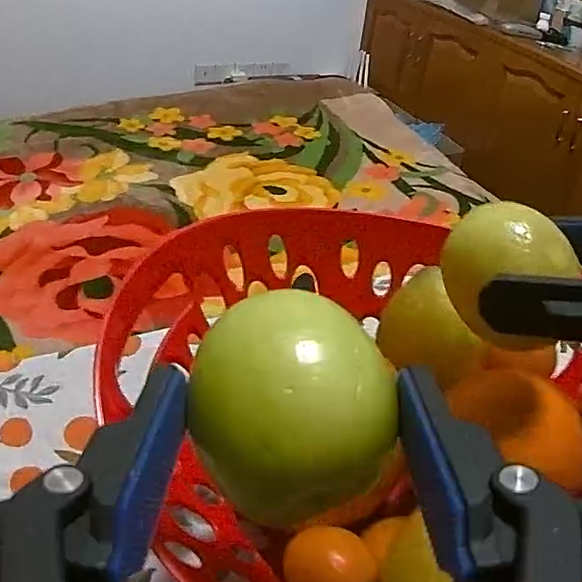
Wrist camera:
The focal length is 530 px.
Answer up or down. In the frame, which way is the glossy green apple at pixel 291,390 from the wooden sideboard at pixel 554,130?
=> down
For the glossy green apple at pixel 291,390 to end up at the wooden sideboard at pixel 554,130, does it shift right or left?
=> right
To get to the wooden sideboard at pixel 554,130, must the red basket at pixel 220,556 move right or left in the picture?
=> right
